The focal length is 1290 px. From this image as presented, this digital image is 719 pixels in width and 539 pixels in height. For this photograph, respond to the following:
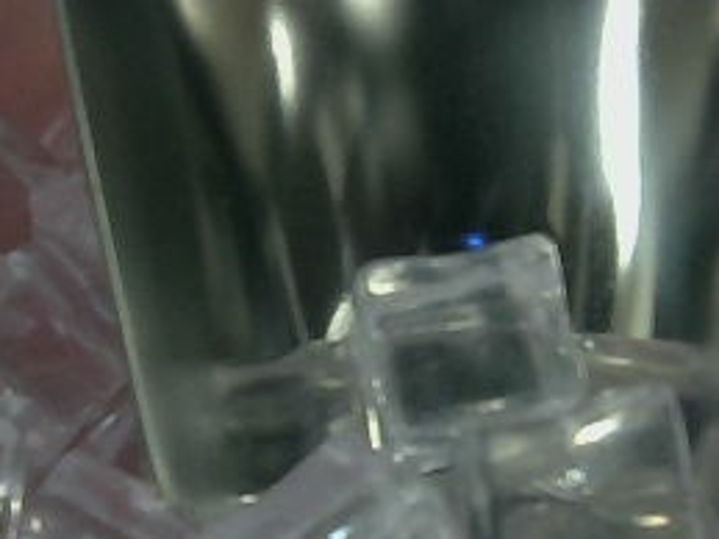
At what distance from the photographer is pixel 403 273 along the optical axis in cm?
16.1

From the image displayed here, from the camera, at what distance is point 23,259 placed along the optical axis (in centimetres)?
17.3

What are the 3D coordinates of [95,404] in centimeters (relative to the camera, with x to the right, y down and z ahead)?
(-3.4, 1.8, 16.7)

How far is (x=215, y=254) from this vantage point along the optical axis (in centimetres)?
17.1

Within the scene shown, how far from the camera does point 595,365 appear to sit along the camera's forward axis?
16.8cm

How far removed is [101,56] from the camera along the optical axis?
152 mm

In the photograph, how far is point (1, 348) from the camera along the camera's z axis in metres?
0.166

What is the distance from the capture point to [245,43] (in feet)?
0.555

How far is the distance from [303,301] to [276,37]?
0.035m

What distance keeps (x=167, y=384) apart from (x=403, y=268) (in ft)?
0.112

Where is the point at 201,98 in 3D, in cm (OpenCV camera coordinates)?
(-2.0, -2.1, 16.4)

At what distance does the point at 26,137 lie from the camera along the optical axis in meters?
0.197

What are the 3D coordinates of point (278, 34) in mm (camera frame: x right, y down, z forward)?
(-11, -31, 172)

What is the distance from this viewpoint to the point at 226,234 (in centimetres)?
17.2
